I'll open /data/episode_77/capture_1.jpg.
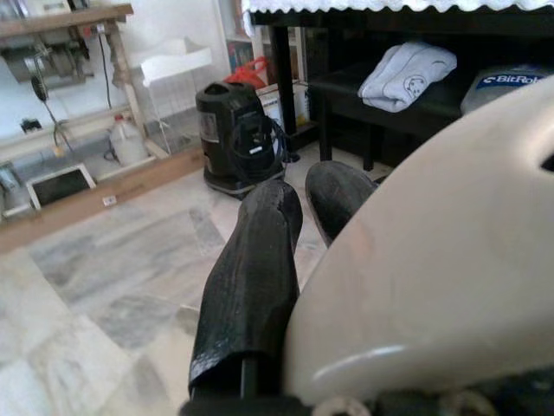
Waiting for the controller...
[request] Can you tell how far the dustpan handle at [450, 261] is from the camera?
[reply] 7.0 centimeters
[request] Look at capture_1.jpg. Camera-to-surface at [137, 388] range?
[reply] 80.8 centimeters
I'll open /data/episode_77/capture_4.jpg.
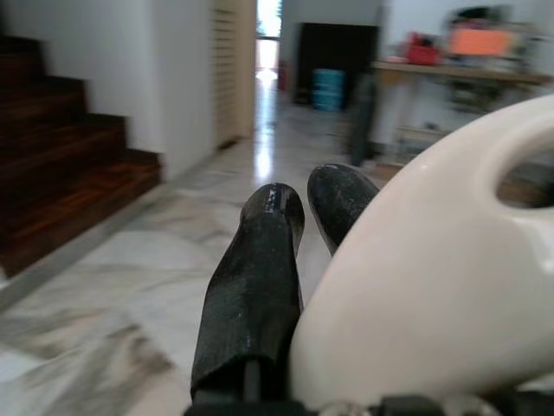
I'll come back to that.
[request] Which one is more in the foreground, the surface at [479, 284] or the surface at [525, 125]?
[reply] the surface at [479, 284]
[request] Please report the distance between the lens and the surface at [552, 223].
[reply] 6.5 centimeters
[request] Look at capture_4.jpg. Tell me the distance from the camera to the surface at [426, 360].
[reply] 7.0 centimeters
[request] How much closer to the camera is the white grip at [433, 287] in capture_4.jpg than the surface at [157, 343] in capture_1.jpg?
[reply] 82.4 centimeters
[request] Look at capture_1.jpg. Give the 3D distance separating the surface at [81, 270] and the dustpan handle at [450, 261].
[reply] 130.2 centimeters
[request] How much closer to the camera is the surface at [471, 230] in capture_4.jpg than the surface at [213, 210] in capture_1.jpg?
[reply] 127.9 centimeters
